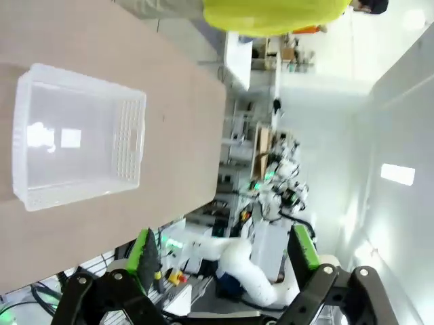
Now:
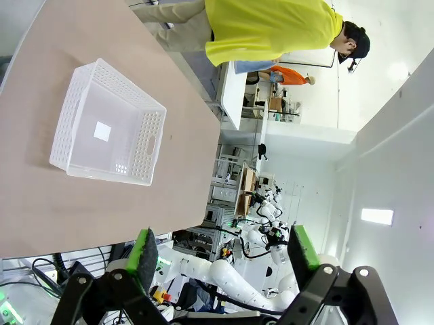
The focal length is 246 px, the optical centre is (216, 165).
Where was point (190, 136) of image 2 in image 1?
[189, 111]
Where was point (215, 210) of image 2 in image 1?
[231, 173]
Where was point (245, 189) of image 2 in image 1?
[261, 151]
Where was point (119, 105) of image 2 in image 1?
[87, 102]
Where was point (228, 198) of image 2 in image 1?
[245, 157]
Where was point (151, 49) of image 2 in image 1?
[121, 24]
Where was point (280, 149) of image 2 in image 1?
[296, 102]
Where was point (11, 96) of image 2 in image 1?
out of view
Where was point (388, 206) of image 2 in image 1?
[410, 165]
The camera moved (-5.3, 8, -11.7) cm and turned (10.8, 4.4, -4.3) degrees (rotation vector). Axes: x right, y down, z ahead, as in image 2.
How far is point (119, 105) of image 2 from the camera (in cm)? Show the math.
Same point in image 1: (87, 102)
Lens distortion: too large to triangulate
Depth by eye ≈ 55.9 cm
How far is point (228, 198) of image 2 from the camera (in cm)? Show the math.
Same point in image 1: (245, 157)
Lens distortion: small
Corrected for the turn = (245, 157) rotated by (-10.8, -4.4, 4.3) degrees = (225, 205)
Disparity in y = 205 - 198 = 7 px, too small to triangulate
Depth by eye ≈ 348.7 cm
